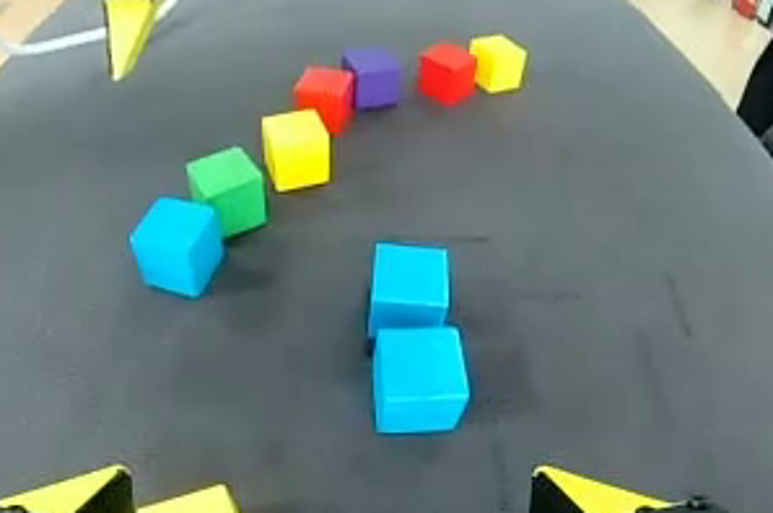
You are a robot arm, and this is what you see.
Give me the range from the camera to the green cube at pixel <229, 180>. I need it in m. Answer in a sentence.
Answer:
The depth is 0.251 metres.
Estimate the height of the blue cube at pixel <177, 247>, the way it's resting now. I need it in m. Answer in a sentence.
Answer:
I'd say 0.029 metres.
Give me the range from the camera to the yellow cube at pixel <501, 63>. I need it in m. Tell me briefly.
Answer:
Estimated at 0.356 metres.
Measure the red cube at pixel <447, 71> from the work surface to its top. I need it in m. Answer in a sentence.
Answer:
It stands 0.029 metres high.
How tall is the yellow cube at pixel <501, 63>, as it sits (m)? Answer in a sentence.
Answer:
It's 0.029 metres tall.
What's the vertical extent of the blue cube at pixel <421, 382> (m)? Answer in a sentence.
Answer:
I'd say 0.029 metres.
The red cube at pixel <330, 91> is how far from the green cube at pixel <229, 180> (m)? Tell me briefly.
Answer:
Roughly 0.095 metres in a straight line.
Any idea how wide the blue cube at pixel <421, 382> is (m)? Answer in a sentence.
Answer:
That'd be about 0.033 metres.
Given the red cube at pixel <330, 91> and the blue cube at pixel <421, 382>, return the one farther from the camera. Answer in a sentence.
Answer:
I think the red cube.
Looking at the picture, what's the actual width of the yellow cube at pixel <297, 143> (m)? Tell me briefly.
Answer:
The yellow cube at pixel <297, 143>: about 0.032 metres.
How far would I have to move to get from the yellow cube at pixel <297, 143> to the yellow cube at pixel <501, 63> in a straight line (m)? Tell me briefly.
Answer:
Best guess: 0.178 metres.
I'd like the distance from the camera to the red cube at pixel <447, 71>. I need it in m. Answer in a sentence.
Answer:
It's about 0.338 metres away.
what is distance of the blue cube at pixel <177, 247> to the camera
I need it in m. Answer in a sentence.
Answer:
The camera is 0.223 metres from the blue cube at pixel <177, 247>.
